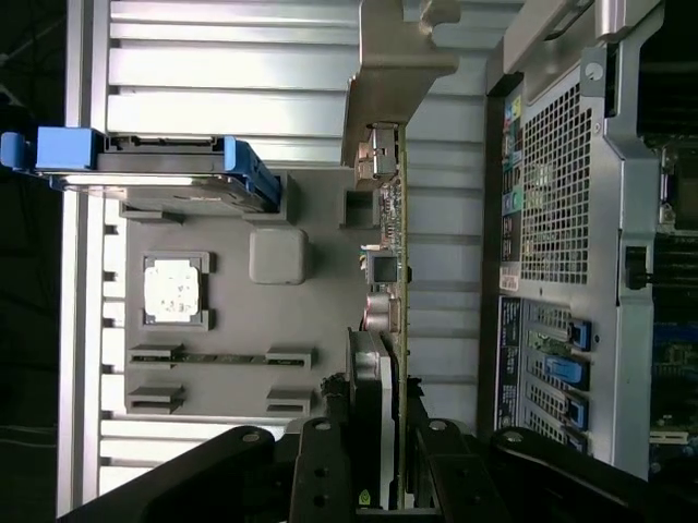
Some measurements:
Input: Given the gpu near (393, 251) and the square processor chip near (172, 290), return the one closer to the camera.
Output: The gpu
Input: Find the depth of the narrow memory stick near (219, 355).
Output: 35 cm
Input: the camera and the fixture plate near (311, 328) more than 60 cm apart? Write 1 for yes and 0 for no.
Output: 0
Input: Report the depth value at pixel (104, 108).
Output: 36 cm
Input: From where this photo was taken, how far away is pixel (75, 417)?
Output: 37 cm
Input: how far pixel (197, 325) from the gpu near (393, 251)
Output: 25 cm
